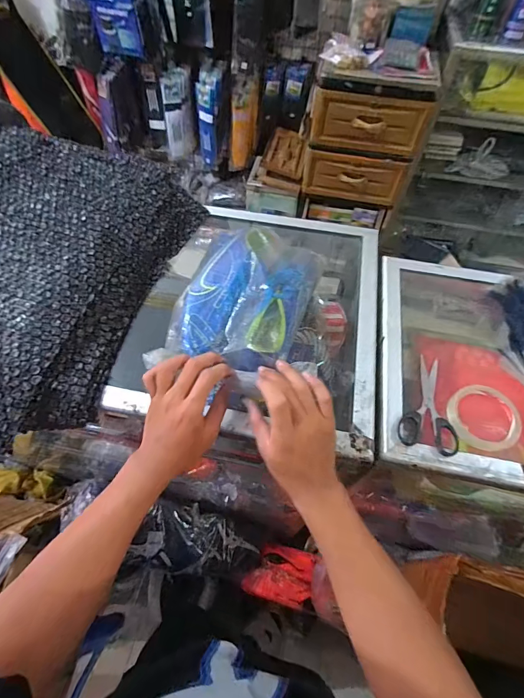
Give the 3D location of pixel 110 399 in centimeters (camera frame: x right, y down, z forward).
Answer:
(-20.7, 6.8, 49.0)

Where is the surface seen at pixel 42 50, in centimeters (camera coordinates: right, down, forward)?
(-96.2, -130.4, 157.7)

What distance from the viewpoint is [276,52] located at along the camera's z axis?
1.59 metres

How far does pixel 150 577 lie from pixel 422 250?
5.373 ft

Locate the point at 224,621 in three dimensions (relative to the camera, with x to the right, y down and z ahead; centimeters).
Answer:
(-11.7, 84.8, 112.7)

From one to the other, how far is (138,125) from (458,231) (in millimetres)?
1666

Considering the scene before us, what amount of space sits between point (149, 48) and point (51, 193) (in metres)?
1.42

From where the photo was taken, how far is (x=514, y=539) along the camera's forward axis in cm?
117.9

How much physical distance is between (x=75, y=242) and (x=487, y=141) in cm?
168.0

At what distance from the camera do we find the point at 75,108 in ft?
5.84

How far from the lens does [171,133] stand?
174.9 cm

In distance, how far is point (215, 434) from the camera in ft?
1.46

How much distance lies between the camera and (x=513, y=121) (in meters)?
1.46

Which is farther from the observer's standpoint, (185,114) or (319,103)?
(185,114)

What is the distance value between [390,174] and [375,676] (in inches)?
62.98

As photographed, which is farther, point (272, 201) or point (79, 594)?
point (272, 201)

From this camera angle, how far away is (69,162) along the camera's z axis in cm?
63.4

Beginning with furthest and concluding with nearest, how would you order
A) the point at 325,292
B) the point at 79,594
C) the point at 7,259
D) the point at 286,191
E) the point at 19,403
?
the point at 286,191, the point at 325,292, the point at 7,259, the point at 19,403, the point at 79,594

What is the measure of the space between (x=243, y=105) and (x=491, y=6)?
0.93 m

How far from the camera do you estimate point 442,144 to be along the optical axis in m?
1.52

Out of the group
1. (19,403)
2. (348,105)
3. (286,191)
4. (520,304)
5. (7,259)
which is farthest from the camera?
(286,191)

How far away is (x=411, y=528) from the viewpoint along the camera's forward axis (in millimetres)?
1175

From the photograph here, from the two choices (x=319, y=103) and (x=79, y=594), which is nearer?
(x=79, y=594)
